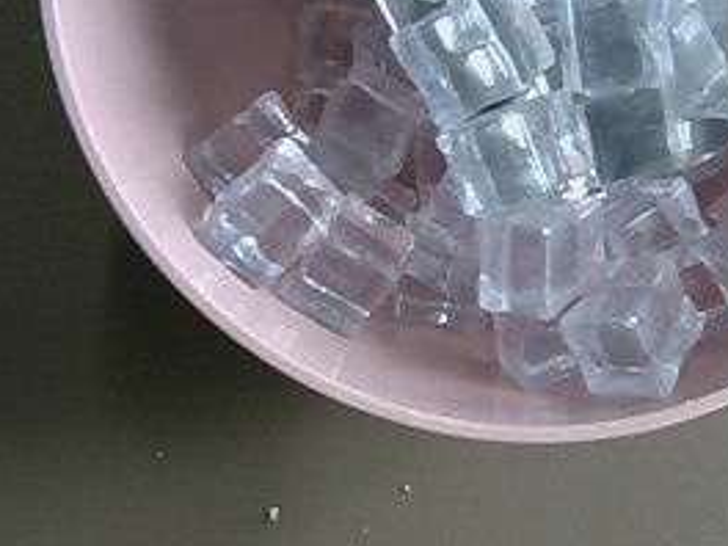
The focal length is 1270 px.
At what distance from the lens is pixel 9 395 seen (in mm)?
361

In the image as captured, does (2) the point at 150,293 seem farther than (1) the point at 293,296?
Yes

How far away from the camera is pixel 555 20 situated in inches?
10.48

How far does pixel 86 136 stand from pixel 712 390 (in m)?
0.135

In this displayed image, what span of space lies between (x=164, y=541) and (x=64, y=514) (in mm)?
28

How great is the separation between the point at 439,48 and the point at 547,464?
132 mm

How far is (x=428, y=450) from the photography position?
352 millimetres

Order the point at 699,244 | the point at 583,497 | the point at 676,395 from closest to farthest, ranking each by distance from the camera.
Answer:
1. the point at 676,395
2. the point at 699,244
3. the point at 583,497

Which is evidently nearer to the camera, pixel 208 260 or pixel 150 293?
pixel 208 260

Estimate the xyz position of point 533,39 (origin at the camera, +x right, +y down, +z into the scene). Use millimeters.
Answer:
(35, -48, 267)

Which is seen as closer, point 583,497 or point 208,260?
point 208,260

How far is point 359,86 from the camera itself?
0.991 ft

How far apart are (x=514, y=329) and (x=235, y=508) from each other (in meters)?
0.107

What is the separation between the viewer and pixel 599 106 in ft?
0.881

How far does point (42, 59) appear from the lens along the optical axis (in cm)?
36.7

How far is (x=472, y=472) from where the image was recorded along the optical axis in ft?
1.149

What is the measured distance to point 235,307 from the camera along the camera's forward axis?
273 mm

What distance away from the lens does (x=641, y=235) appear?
0.277 meters

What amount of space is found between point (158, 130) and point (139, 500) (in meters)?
0.114

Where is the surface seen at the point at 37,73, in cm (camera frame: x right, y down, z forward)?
(-8.9, -5.4, 36.7)

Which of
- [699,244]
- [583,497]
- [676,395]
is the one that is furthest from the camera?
[583,497]

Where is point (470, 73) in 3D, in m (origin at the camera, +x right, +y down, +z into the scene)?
(0.022, -0.042, 0.269)

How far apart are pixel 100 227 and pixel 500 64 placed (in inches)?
5.56
